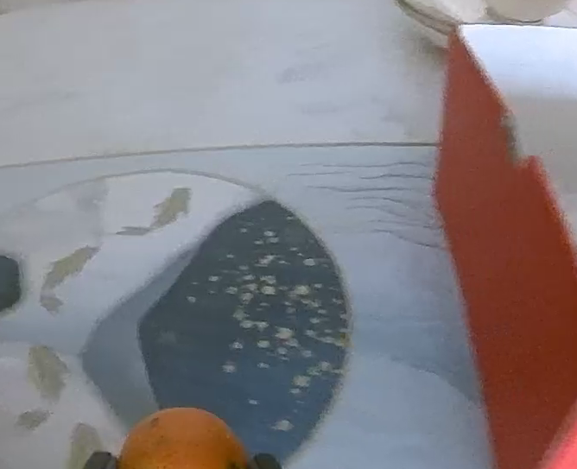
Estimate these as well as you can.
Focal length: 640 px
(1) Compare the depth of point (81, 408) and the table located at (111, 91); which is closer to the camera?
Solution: Pretty sure it's point (81, 408).
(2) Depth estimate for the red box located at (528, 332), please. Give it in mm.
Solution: I'd estimate 217 mm.
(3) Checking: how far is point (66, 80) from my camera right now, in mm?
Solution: About 511 mm.
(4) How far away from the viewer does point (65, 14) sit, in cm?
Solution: 62.4 cm.
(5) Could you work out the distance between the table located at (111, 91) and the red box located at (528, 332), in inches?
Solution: Estimated: 14.9 in.
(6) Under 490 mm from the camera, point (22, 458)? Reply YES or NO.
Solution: YES
